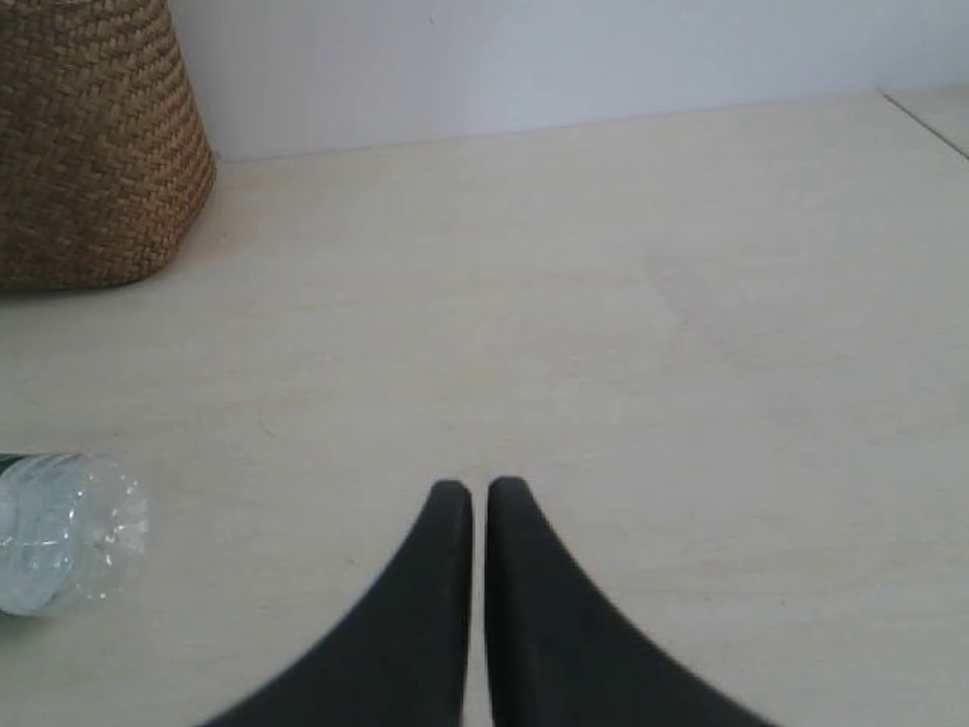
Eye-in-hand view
Operator: How far laterally do the gripper fingers have to travel to be aligned with the basket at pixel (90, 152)? (Unit: mm) Reply in plain English.
Robot: Looks like 231 mm left.
Operator: Which direction, left or right, aligns the end effector with the bottle? Reply in plain English.
Robot: I'm going with left.
Operator: How far does the basket lie from the point of view of this shot? (Unit: mm) Reply in plain English.
Robot: It's roughly 452 mm from the lens.
Operator: If the end effector travels 300 mm straight along where it's pointed, does it stop short of the bottle?
Robot: no
